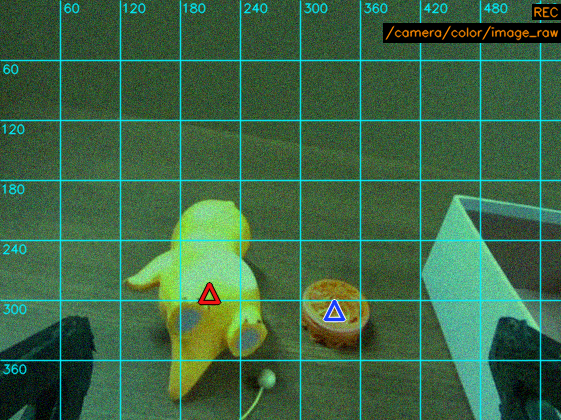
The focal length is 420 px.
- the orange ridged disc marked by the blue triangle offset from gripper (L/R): Right by 3.1 cm.
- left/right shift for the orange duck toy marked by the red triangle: Left by 4.9 cm.
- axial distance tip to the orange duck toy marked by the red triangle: 12.0 cm.
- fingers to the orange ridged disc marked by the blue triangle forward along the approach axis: 16.8 cm.
